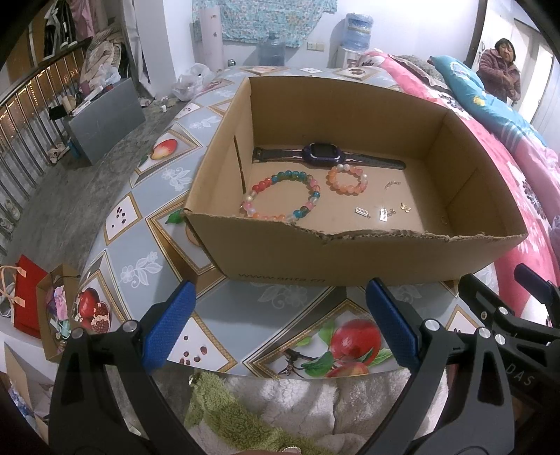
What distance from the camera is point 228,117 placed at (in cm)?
16.2

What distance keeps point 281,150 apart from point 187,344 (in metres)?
0.270

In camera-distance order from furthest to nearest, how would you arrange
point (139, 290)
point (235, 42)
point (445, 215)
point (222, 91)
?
point (235, 42) → point (222, 91) → point (445, 215) → point (139, 290)

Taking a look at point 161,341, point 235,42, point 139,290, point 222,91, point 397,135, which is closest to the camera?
point 161,341

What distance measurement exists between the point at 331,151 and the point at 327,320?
21.5 centimetres

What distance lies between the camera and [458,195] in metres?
0.217

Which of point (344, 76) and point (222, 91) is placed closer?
point (222, 91)

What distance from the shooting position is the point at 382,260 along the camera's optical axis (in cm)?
13.4

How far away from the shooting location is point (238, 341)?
0.554 feet

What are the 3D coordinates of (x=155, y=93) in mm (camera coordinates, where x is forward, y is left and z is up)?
(1433, 1140, 1173)

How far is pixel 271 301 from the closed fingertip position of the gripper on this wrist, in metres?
0.071

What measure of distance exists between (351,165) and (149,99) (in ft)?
6.581

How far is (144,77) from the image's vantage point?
1261 millimetres

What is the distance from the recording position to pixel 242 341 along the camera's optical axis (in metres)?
0.169

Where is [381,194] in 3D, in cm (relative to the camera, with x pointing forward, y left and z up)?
(25.9, -13.0, 3.8)

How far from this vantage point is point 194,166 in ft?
0.947

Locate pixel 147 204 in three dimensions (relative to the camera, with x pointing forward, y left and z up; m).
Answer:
(0.250, 0.182, 0.026)

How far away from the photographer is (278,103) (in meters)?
0.249

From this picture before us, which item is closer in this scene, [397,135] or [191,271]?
[191,271]

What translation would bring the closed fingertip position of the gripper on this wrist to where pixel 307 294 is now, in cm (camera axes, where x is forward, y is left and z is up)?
(6.4, -2.4, -3.2)

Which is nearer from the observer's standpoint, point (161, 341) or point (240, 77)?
point (161, 341)

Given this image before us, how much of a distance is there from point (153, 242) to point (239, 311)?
0.131 m

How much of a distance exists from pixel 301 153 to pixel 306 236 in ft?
0.677

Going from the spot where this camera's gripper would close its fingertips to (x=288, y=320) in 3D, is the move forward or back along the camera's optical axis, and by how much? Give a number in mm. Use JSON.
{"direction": "forward", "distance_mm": 50}

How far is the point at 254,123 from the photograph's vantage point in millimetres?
275

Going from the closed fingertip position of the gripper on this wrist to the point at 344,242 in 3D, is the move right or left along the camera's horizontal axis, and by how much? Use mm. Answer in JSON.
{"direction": "right", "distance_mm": 34}

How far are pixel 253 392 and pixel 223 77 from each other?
0.692 meters
